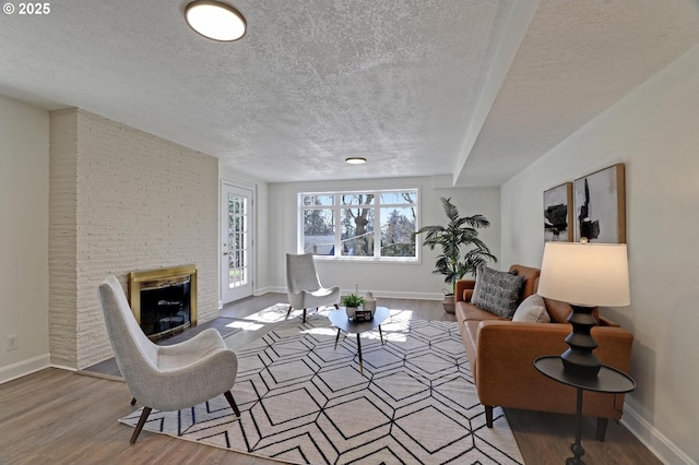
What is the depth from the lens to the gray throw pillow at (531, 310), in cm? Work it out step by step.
Opposite edges: (512, 318), (550, 318)
True span across the view ~ 28.6 cm
Span in pixels = 550 - 512 = 38 px
Focal length ~ 310 px
Depth = focal length * true span / span in pixels = 310 * 28.6 / 38 = 233.3 cm
